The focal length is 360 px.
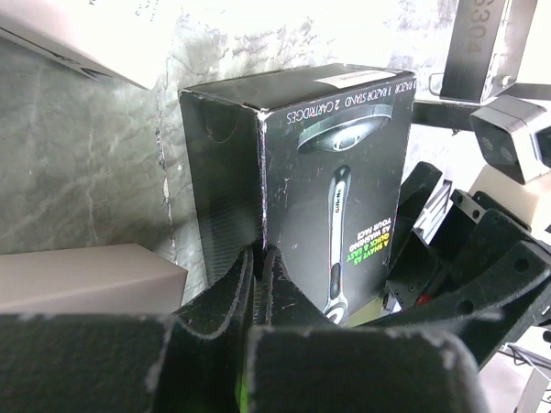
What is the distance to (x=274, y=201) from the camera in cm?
13.6

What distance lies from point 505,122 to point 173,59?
6.94 inches

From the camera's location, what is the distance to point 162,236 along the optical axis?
0.16m

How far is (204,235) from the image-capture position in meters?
0.18

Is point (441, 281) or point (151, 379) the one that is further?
point (441, 281)

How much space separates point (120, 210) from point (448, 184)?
70.6 centimetres

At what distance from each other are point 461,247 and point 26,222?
0.808ft

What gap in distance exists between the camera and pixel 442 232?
26.0 centimetres

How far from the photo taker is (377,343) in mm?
32

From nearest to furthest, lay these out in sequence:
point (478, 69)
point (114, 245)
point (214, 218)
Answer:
point (114, 245)
point (214, 218)
point (478, 69)

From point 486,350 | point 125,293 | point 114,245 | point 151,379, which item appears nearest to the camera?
point 151,379

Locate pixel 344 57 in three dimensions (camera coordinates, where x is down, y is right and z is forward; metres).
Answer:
(-0.101, 0.047, 0.244)

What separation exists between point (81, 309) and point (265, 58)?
14.1 centimetres

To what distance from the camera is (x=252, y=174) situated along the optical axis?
0.13m

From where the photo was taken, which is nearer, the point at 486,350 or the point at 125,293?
the point at 125,293

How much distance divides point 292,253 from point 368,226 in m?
0.06

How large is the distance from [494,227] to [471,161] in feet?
1.79

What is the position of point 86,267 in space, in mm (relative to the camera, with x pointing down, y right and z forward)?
(20, -61, 115)

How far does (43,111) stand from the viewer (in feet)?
0.36

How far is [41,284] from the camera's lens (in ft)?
0.33

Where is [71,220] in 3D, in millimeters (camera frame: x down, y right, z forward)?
(5, -72, 125)

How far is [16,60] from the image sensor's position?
10.0 cm

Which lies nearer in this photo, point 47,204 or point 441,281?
point 47,204
